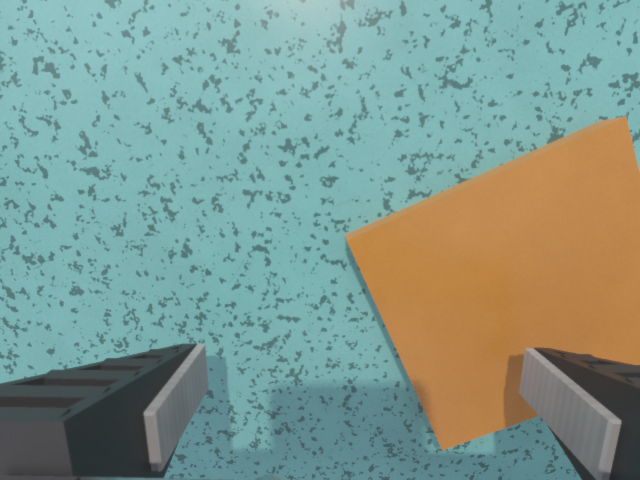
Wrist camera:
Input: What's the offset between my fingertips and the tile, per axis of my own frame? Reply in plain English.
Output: To land the fingertips on the tile, translate the gripper 4.2 cm to the right, 2.5 cm up and 0.7 cm forward.
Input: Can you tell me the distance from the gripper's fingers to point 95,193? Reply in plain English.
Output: From the end effector fingertips to point 95,193 it is 9.3 cm.
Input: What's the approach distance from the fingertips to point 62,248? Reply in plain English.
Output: For the fingertips to be even with point 62,248, the arm must advance 1.4 cm.
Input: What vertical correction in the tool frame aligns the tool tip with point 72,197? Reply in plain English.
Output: To line the gripper up with point 72,197 in its own frame, it must move 4.6 cm up.
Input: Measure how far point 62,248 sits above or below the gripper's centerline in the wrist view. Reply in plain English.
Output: The end-effector-frame vertical offset from the gripper line to point 62,248 comes out to 3.1 cm up.
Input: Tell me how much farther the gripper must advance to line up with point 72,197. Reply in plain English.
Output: In the gripper's forward direction, the gap from the tips to point 72,197 measures 1.3 cm.
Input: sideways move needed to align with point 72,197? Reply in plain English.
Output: The lateral move that lines the hand up with point 72,197 is 8.6 cm to the left.
